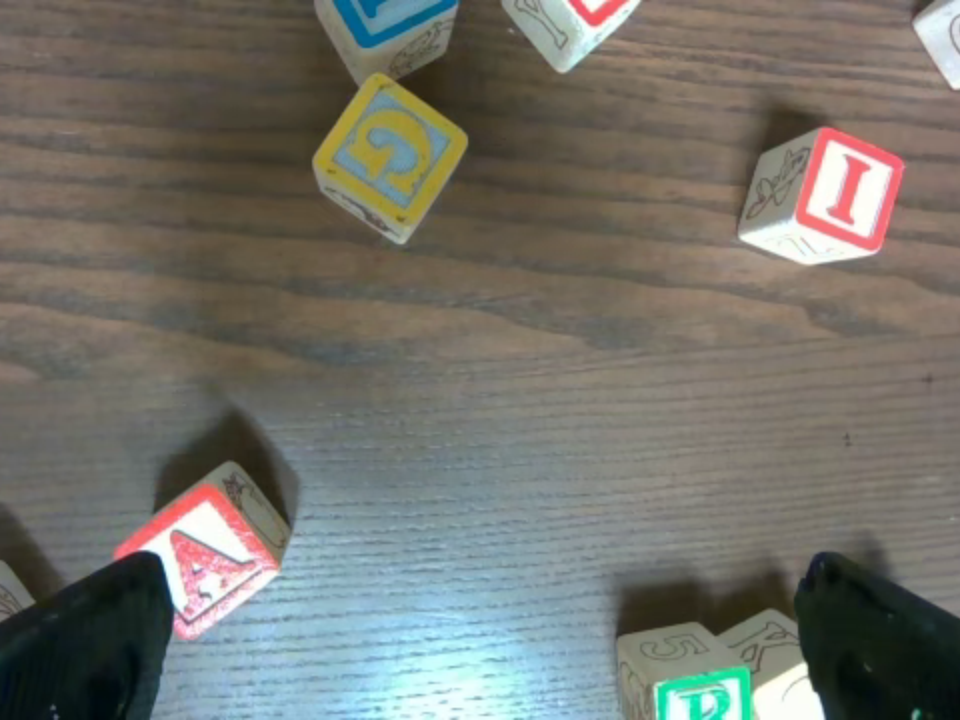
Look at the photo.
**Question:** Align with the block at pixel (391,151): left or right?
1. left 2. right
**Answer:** 1

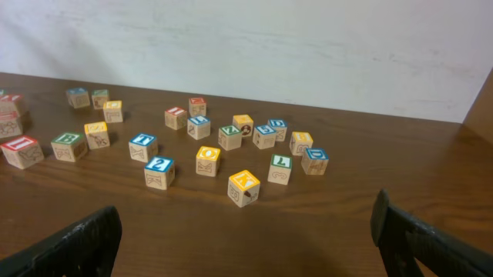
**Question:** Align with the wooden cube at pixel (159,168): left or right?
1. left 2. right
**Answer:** 1

